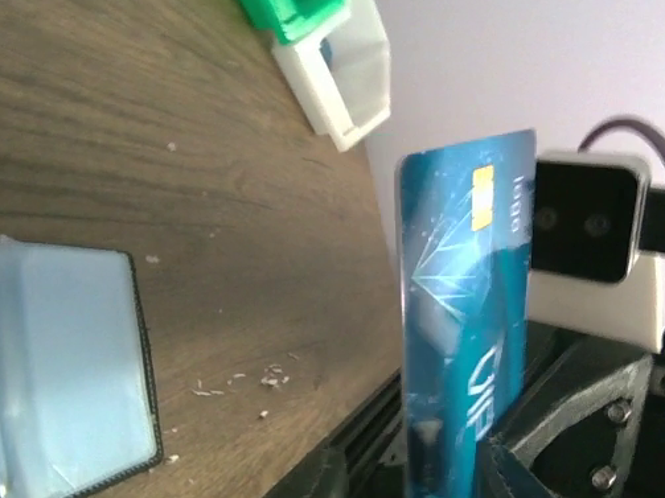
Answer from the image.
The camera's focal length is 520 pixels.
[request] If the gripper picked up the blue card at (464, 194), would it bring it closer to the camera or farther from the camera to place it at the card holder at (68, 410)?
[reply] farther
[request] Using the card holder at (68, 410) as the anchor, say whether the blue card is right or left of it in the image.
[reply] right
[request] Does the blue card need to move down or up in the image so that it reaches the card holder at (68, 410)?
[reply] down
